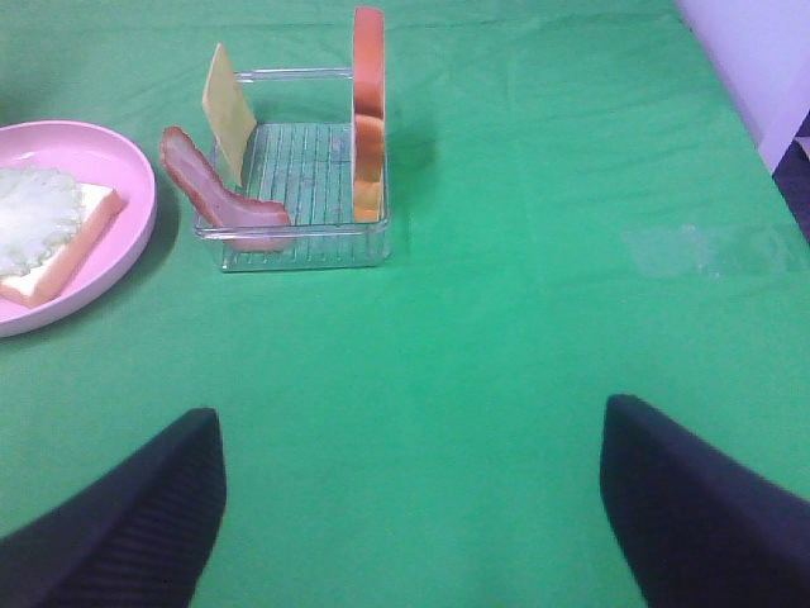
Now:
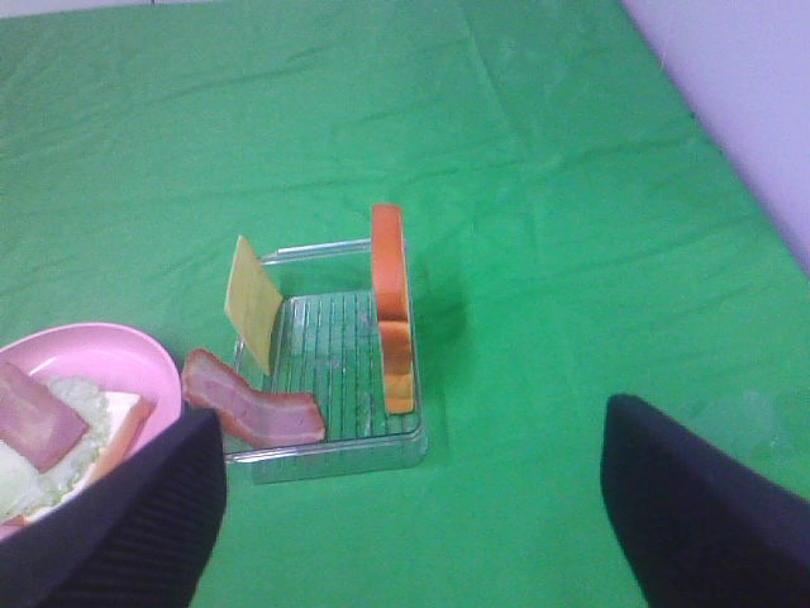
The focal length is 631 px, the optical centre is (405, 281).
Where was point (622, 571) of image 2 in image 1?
[553, 353]
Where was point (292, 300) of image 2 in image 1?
[266, 126]
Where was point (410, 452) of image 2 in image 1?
[373, 248]
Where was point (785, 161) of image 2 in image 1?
[749, 36]
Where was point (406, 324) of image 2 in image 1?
[382, 125]
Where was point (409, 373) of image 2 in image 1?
[379, 181]
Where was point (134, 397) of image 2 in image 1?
[107, 189]
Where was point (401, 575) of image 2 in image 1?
[357, 347]
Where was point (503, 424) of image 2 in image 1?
[460, 239]
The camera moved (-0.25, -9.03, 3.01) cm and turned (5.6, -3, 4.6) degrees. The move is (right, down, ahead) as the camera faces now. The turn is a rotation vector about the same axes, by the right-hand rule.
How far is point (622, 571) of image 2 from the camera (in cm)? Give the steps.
Same point in image 1: (553, 353)
Lens distortion: small
With the camera's turn undone = (553, 353) rotated by (-5.6, 3, -4.6) degrees = (599, 404)
Parallax in y = 404 − 571 = -167 px
Pixels from centre = 404 − 281 = 123 px
Depth = (focal length × move down − pixels from centre × move ahead) / parallax = (631 × (-9.03) − 123 × 3.01) / (-167) = (-5697.93 − 370.23) / (-167) = -6068.16 / (-167) = 36.3 cm
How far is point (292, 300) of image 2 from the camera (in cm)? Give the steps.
Same point in image 1: (266, 126)
Lens distortion: small
With the camera's turn undone = (266, 126) rotated by (-5.6, 3, -4.6) degrees = (293, 201)
Parallax in y = 201 − 300 = -99 px
Pixels from centre = 201 − 281 = -80 px
Depth = (focal length × move down − pixels from centre × move ahead) / parallax = (631 × (-9.03) − (-80) × 3.01) / (-99) = (-5697.93 − (-240.8)) / (-99) = -5457.13 / (-99) = 55.1 cm
